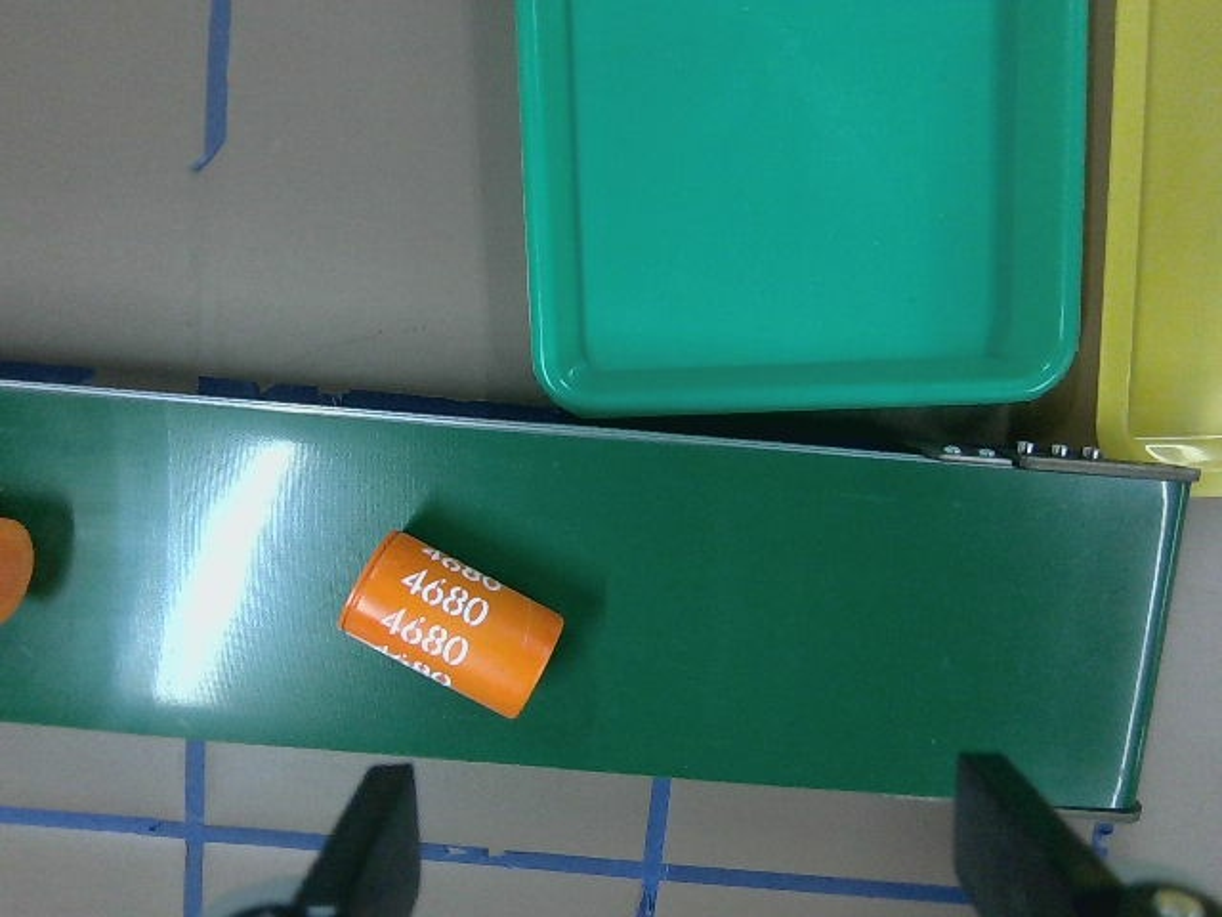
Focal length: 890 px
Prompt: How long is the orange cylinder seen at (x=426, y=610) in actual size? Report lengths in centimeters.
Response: 8.2 cm

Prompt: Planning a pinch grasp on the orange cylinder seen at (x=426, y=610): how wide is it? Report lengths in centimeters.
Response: 4.8 cm

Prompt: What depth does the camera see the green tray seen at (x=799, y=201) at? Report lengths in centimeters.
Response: 42.1 cm

